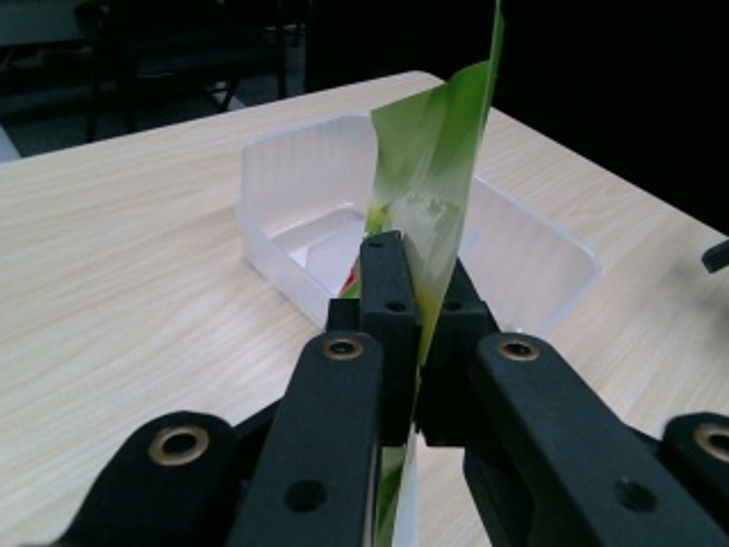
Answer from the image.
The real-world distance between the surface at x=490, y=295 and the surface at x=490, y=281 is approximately 0.012 m.
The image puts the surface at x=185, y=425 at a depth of 0.063 m.
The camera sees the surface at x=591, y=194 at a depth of 0.579 m.
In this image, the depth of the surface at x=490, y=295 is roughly 0.400 m.
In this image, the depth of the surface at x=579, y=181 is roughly 0.598 m.
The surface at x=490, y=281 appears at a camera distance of 0.395 m.
